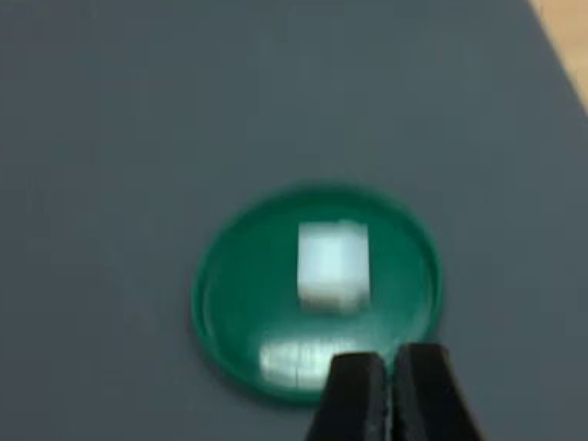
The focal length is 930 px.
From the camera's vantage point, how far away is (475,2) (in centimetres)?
40.6

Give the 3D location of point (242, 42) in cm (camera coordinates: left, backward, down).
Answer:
(2.3, -41.9, -8.1)

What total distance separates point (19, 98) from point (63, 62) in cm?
2.7

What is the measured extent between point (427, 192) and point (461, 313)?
54 mm

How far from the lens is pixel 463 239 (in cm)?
33.8

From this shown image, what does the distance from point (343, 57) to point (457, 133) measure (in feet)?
0.219

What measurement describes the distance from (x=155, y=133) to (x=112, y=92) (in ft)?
0.116

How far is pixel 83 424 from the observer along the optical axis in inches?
12.70

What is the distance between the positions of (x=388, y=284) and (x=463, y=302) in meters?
0.028

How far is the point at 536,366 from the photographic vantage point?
305mm

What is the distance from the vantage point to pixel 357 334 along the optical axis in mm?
324

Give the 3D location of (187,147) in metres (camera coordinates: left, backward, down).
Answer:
(0.044, -0.387, -0.030)

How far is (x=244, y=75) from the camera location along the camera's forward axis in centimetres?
40.6

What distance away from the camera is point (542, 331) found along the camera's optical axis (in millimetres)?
311

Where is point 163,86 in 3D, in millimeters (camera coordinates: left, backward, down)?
(58, -411, -59)

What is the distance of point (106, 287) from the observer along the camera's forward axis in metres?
0.354

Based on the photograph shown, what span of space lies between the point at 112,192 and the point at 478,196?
0.480ft

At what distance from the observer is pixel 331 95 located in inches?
15.37
